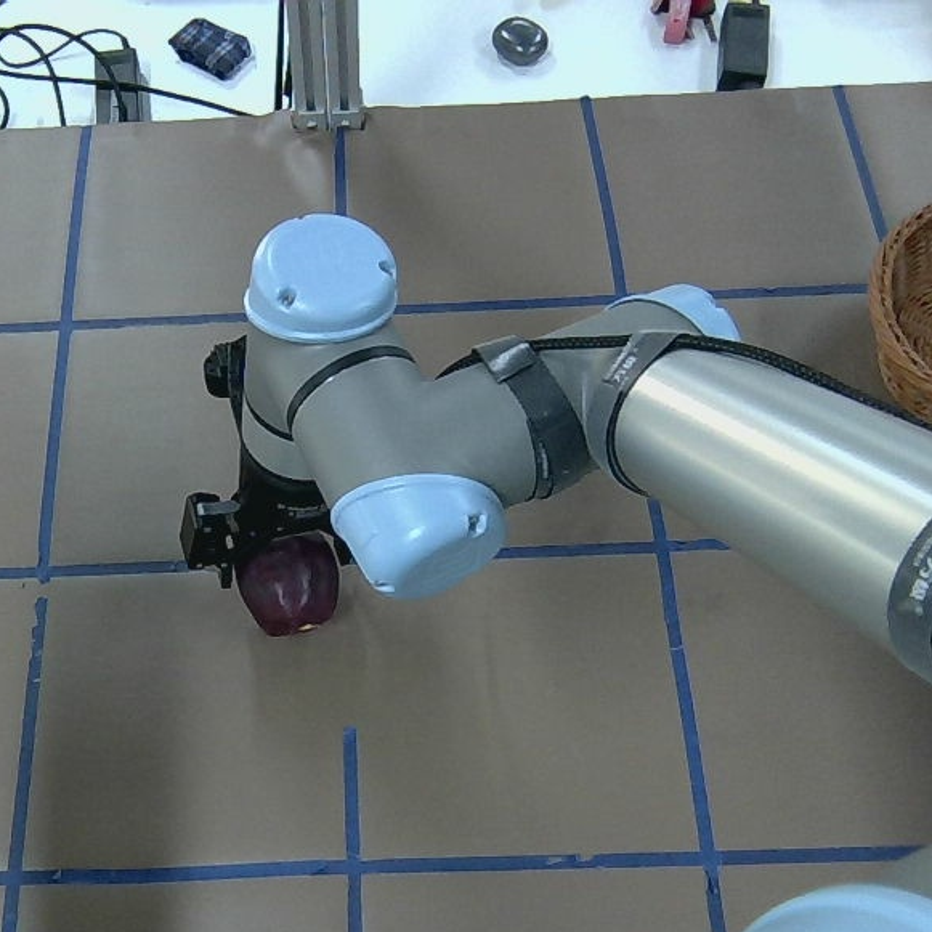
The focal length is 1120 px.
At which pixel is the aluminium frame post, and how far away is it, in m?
(321, 36), 0.974 m
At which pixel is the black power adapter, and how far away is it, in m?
(741, 56), 1.154 m
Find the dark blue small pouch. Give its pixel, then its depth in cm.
(212, 48), 120.9 cm
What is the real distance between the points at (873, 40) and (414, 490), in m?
1.000
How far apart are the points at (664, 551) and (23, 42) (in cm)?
89.6
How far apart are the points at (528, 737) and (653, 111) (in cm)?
62.5
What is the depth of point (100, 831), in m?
0.803
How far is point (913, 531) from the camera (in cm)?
36.7
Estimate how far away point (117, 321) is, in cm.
99.1
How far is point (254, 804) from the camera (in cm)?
80.5
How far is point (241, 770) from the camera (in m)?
0.819
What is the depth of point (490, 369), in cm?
55.5
